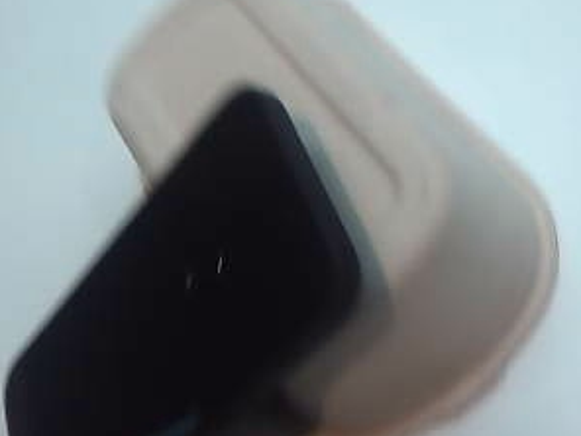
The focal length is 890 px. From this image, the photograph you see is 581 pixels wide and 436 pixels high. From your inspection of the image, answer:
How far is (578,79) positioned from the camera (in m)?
0.303

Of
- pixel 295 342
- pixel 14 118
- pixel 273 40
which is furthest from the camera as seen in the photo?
pixel 14 118

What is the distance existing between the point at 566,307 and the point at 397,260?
62mm

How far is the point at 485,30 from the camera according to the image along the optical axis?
32.7 centimetres

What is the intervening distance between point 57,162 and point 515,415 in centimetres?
23.7

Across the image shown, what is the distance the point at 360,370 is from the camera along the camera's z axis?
26.8 cm

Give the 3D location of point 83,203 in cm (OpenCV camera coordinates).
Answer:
(-9.1, -0.7, 39.4)

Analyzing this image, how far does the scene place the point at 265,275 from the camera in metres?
0.249

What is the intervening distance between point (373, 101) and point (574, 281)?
0.084 meters

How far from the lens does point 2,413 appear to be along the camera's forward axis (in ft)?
1.211

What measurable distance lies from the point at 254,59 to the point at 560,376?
0.142 m

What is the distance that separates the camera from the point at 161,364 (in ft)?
0.904

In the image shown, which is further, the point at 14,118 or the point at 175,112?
the point at 14,118

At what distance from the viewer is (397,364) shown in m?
0.270

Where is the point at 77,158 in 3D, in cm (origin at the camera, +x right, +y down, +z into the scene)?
(-9.7, -2.7, 40.7)

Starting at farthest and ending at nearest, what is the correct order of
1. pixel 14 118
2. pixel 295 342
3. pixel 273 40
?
pixel 14 118
pixel 273 40
pixel 295 342

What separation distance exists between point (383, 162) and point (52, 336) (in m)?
0.139

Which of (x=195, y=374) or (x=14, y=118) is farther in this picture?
(x=14, y=118)

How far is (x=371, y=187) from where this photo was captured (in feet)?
0.871

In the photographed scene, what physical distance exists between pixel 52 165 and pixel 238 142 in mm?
177

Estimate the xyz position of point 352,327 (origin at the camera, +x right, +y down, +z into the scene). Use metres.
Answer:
(0.017, 0.030, 0.256)

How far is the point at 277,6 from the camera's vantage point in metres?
0.311

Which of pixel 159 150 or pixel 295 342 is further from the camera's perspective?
pixel 159 150
